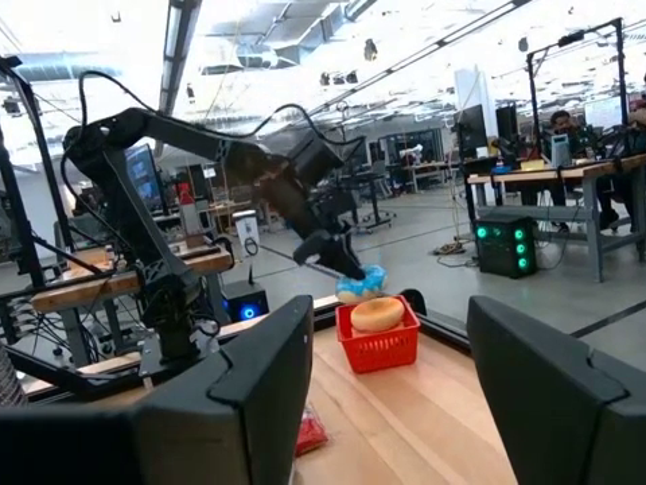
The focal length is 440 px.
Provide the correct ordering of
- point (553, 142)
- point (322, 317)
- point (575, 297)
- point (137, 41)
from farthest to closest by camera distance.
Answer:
point (137, 41) > point (553, 142) > point (575, 297) > point (322, 317)

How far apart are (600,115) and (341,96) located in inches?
111.79

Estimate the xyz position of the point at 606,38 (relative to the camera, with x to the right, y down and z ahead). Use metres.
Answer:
(2.424, -1.745, 3.527)

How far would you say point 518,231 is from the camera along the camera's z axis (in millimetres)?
3236

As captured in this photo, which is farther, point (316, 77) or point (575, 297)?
point (316, 77)

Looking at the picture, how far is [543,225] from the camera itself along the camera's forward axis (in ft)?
11.620

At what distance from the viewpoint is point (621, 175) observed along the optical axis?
3047 millimetres

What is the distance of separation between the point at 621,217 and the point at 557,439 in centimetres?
393.1

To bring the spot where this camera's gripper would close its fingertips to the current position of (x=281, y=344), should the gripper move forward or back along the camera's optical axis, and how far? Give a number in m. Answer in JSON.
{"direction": "back", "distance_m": 0.029}

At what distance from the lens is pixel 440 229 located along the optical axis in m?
5.151

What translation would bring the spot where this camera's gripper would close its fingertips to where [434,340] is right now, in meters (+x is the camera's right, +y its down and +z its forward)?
(0.151, 0.130, 0.546)

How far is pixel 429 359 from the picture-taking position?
598 mm

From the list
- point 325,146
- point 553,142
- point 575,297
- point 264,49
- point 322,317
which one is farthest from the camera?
point 264,49

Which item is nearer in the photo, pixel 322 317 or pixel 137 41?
pixel 322 317

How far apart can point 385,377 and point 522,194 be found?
3.347 meters

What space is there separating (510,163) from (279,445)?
3769 mm

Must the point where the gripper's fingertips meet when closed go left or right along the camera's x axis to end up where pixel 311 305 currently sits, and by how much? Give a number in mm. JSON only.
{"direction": "left", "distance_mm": 21}

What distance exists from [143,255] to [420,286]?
299.1 centimetres

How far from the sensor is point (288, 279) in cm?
413.7

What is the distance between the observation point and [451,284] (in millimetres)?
3370

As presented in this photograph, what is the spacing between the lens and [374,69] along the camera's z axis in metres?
5.182

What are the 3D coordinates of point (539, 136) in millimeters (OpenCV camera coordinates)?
(1748, -854, 3398)

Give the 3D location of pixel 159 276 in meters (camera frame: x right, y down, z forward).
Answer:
(-0.254, 0.054, 0.704)

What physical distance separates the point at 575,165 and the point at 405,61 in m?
2.810

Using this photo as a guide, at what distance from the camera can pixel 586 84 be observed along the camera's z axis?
382.6 cm

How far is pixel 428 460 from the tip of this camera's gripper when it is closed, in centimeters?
35.2

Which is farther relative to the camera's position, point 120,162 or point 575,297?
point 575,297
